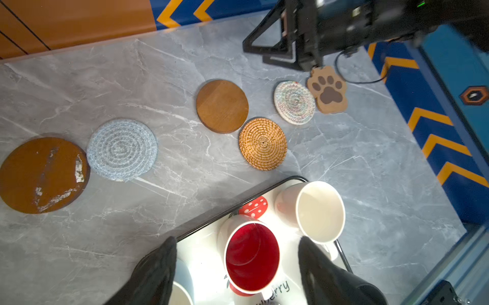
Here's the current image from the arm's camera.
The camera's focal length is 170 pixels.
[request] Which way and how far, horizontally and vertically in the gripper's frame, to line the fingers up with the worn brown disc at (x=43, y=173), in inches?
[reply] Left by 11.6in and down by 2.4in.
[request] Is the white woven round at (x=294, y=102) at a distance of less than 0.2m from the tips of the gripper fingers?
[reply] No.
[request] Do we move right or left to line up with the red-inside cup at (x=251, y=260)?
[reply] Right.
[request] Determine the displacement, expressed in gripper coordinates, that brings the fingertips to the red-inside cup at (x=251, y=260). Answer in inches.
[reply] Right by 1.0in, down by 8.2in and forward by 4.9in.
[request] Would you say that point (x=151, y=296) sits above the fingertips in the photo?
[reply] No.
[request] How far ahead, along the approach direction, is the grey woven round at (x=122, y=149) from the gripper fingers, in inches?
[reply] 8.2in.
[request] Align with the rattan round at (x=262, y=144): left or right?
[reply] Right.
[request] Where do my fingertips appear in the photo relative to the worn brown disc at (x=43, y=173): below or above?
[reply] Below.
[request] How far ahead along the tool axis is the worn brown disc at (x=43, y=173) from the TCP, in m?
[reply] 0.161m.
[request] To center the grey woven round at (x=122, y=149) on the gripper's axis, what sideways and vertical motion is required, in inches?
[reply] Left by 7.8in and down by 1.8in.
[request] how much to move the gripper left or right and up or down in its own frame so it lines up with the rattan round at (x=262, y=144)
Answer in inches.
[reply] Right by 2.1in and down by 2.6in.
